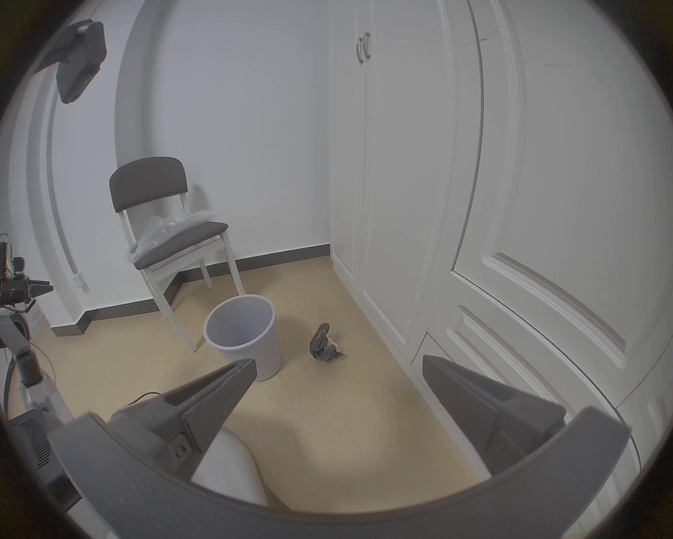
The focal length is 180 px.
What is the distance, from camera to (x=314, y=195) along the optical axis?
111.7 centimetres

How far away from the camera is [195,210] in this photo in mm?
889

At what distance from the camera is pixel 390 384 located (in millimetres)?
544

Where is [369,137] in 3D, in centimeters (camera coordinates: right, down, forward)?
(10.3, -41.9, 48.9)

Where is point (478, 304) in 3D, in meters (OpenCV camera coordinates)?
(0.256, 0.062, 0.270)

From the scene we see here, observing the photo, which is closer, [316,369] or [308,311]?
[316,369]

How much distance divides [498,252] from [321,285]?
35.37 inches

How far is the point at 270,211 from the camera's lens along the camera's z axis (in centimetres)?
106.9

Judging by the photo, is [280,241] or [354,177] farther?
[280,241]

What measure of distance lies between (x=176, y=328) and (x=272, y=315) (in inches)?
17.51

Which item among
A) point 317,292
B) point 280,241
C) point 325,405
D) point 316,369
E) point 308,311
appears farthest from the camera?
point 280,241

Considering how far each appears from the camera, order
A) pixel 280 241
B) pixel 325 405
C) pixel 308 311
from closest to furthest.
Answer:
pixel 325 405, pixel 308 311, pixel 280 241

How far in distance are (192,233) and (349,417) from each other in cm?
82.9

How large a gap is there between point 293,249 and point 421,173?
103.4cm

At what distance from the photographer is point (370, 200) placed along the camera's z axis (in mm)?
578

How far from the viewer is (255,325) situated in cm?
63.8

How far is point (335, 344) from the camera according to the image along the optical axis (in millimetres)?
649

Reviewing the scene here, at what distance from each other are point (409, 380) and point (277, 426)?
45.8cm

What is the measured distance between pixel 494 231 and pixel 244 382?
0.35m

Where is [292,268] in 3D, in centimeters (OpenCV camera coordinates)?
(-30.1, -0.9, 121.4)

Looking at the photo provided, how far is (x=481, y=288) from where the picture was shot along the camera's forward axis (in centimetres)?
26.5

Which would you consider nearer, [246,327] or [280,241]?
[246,327]

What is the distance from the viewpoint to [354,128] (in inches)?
21.76
